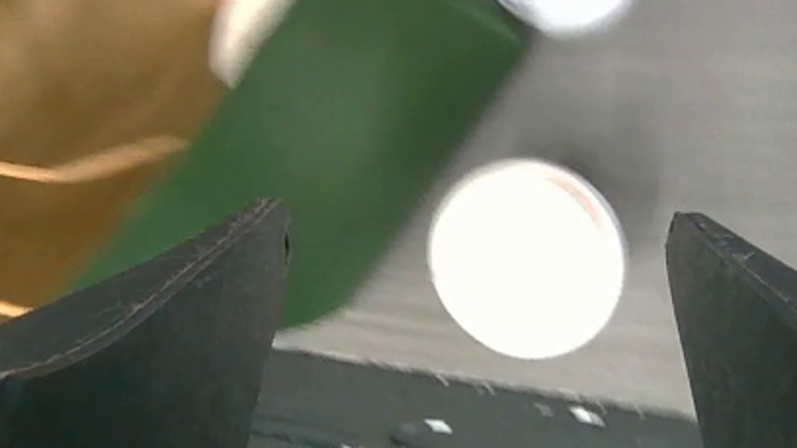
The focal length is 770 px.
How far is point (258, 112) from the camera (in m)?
0.240
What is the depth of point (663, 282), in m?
0.440
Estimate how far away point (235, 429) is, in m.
0.125
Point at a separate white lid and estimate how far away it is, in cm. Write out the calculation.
Location: (528, 245)
Edges: (428, 260), (626, 260)
Size in the image = 626 − 428 = 198 px
Physical size ≈ 9.0 cm
Depth = focal length × physical size ÷ size in the image = 770 × 9.0 ÷ 198 = 35.0 cm
